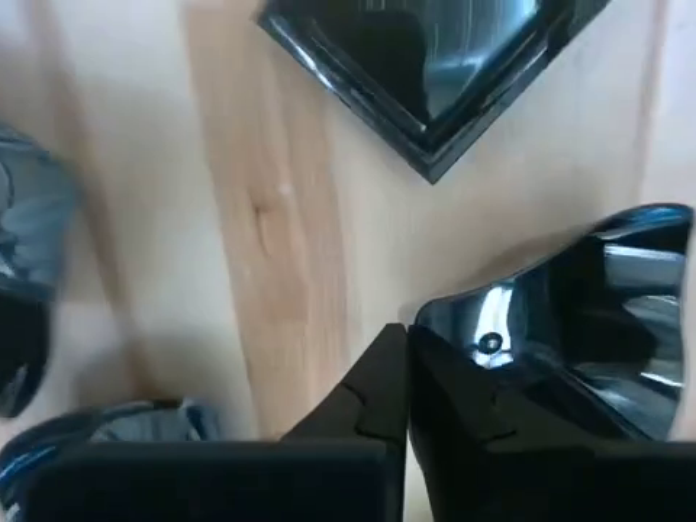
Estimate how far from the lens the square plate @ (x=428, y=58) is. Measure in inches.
5.0
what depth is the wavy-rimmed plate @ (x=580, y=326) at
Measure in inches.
5.2
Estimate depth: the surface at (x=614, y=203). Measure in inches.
5.7
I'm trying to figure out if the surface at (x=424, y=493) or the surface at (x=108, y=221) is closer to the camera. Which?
surface at (x=108, y=221)
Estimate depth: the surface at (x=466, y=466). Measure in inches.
2.5
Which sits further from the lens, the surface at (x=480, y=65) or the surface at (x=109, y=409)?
surface at (x=109, y=409)
